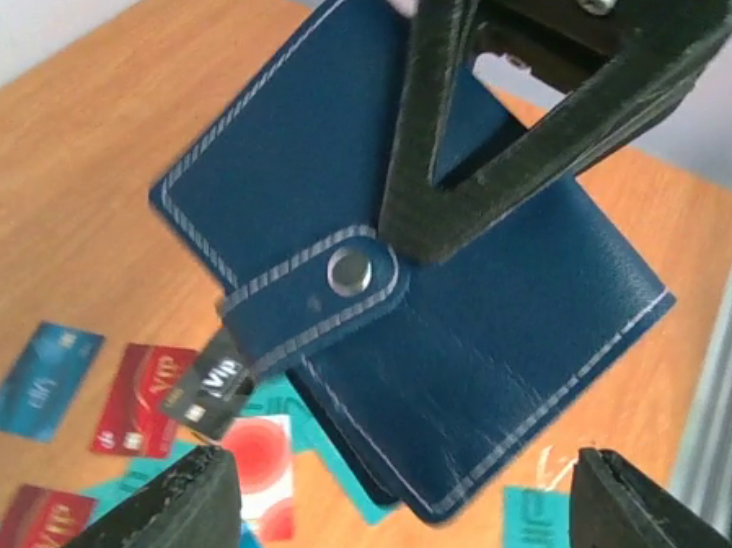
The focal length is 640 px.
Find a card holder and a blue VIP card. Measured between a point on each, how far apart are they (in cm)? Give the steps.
Card holder: at (432, 369), depth: about 13.5 cm
Blue VIP card: at (31, 402), depth: about 44.4 cm
Gap in the image plane: about 27.7 cm
Depth gap = 44.4 - 13.5 = 30.9 cm
Straight-line distance = sqrt(gap in the image plane^2 + depth gap^2) = sqrt(27.7^2 + 30.9^2) = 41.5 cm
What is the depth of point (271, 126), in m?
0.151
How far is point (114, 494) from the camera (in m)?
0.414
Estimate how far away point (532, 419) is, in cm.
13.0
